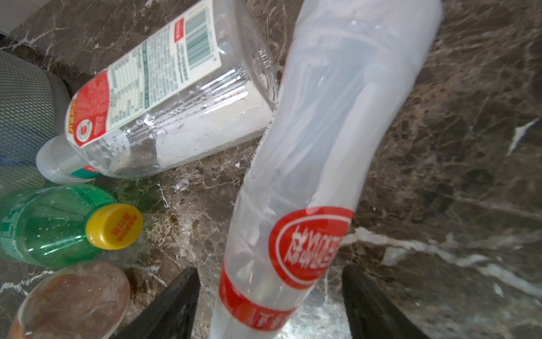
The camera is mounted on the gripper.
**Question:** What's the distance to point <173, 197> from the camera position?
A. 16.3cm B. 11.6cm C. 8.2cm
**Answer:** A

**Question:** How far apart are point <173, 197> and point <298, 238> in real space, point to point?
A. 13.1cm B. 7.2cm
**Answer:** A

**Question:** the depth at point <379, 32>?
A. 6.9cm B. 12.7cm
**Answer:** A

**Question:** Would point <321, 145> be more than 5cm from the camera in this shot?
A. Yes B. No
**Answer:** A

